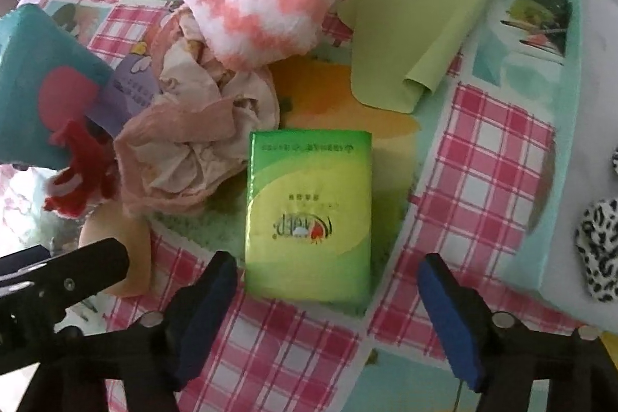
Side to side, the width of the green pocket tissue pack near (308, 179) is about 44 mm.
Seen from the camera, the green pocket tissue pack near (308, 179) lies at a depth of 111 mm.
